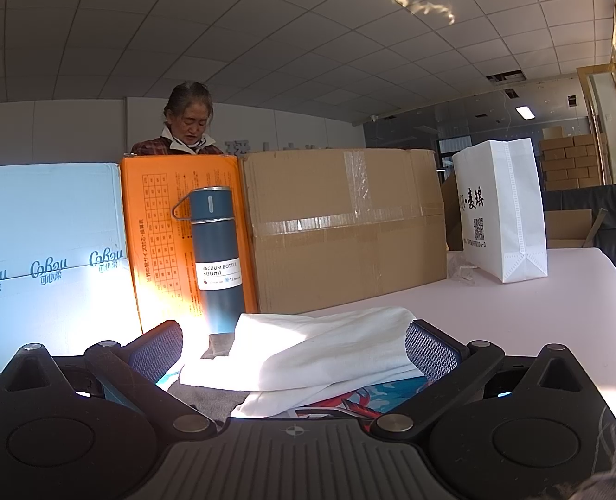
<question>farther from camera: point (4, 346) than the orange box at (155, 233)? Reply YES or NO.</question>
<answer>NO</answer>
<question>Estimate how far the white paper bag at (504, 208) lies from point (336, 242) in the physical scene.</question>
<answer>310 mm</answer>
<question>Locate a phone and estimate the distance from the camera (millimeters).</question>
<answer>I don't see a phone.</answer>
<question>Which is at less depth: the cardboard box at (345, 228) or point (193, 386)?</question>
<answer>Point (193, 386)</answer>
